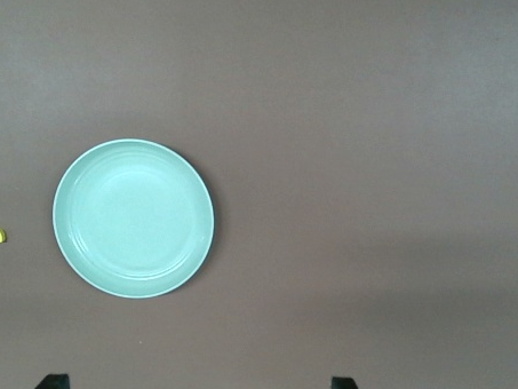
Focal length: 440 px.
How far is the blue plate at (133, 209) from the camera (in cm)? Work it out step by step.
Physical span ≈ 19.8 cm
Edges: (53, 219), (213, 219)
Span in the image = 213 - 53 = 160 px
Depth = focal length · physical span / span in the image = 440 · 19.8 / 160 = 54.5 cm
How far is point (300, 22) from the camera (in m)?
0.521
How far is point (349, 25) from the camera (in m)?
0.521
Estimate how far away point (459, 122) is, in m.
0.539
